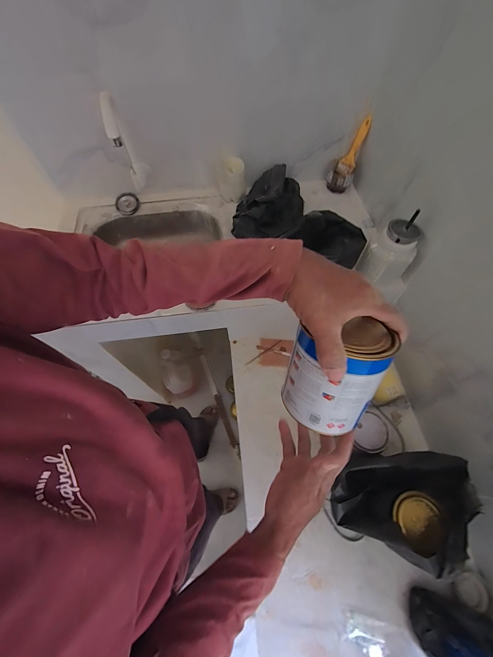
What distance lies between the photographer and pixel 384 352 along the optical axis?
10.38 inches

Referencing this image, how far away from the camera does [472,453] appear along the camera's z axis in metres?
0.57

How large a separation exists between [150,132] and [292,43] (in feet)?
1.45

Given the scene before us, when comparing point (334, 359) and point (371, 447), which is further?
point (371, 447)

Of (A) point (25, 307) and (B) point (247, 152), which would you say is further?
(B) point (247, 152)

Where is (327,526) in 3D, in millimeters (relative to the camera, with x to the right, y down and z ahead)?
(193, 470, 625)

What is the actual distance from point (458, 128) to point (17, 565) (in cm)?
113.5

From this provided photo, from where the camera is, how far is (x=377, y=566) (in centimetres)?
59.1

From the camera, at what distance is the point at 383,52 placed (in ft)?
2.18

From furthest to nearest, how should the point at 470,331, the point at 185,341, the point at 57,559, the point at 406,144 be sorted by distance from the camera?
1. the point at 185,341
2. the point at 406,144
3. the point at 470,331
4. the point at 57,559

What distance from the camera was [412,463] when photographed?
0.53 m

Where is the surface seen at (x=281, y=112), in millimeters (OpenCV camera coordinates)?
(104, -652, 786)

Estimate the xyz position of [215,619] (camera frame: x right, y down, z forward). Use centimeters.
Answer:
(-3.5, 33.2, 30.1)

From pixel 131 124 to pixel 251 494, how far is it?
104.9cm

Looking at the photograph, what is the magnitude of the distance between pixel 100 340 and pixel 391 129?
1054 millimetres

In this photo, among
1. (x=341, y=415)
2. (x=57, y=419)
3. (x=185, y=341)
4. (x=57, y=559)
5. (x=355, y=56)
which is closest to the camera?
(x=57, y=559)

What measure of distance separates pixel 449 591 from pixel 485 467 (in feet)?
0.88

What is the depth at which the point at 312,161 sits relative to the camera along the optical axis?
879 millimetres

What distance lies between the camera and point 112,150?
79.0cm

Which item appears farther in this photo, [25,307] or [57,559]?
[25,307]

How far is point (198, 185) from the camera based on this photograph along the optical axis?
912 millimetres

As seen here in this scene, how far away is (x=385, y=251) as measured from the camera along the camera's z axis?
646 millimetres

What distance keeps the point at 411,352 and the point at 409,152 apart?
0.61 m
